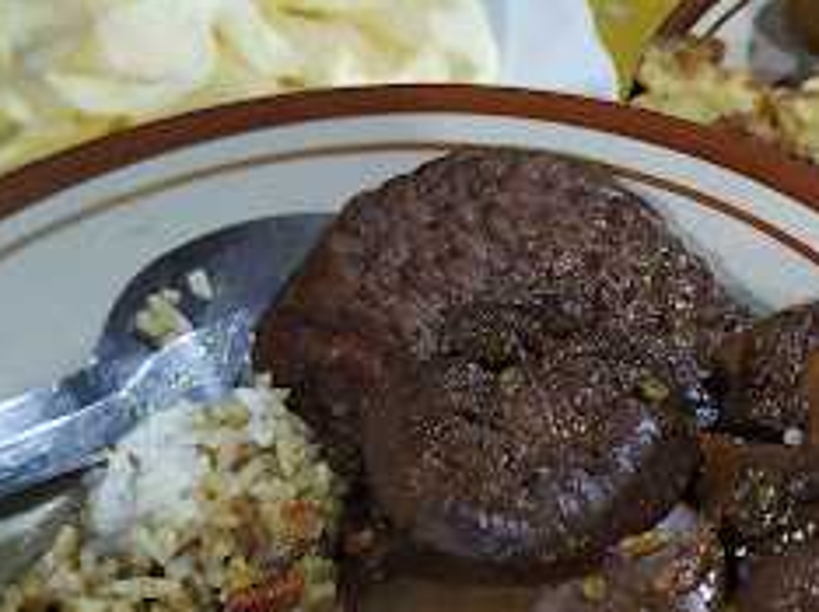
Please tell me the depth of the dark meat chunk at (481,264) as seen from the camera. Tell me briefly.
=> Roughly 413 mm.
